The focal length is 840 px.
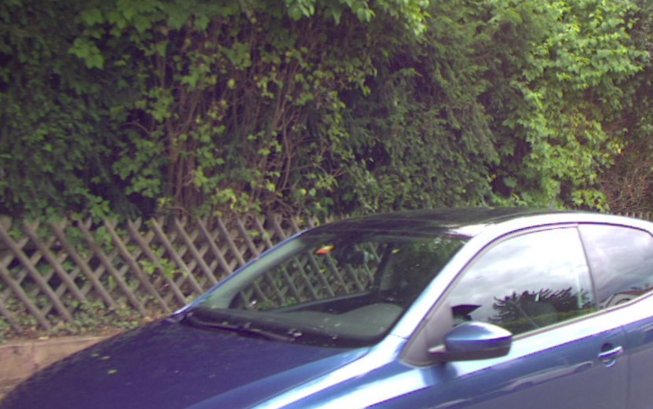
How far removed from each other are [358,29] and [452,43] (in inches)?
57.2

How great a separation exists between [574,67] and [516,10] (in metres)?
1.43

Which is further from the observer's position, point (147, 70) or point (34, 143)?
point (147, 70)

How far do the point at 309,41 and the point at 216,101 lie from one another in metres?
0.91

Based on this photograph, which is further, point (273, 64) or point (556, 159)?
point (556, 159)

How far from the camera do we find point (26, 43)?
18.4ft

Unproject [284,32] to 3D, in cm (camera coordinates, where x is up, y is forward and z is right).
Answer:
(131, 664, -33)

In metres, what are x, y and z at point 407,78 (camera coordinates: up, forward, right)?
(1.19, 8.20, 0.79)

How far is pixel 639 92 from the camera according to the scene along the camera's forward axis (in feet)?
37.8

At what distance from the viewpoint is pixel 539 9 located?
880cm

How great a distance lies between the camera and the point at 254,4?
20.5 feet

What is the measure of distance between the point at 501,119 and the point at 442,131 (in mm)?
1560

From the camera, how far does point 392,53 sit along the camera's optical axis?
7.79m

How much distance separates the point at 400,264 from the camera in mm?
4855

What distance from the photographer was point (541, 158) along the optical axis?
9718 millimetres

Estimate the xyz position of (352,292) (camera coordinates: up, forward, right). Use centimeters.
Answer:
(-47, 465, 14)

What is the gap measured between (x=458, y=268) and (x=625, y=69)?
750cm

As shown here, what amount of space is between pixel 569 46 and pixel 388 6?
370cm

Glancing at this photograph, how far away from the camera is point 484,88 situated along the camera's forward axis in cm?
937

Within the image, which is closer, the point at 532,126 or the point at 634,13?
the point at 532,126

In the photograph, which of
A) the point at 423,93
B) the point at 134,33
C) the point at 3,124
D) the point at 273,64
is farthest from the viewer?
the point at 423,93

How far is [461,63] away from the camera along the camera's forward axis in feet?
28.1

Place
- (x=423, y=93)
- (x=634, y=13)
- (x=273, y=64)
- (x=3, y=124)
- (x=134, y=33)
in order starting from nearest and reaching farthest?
(x=3, y=124), (x=134, y=33), (x=273, y=64), (x=423, y=93), (x=634, y=13)
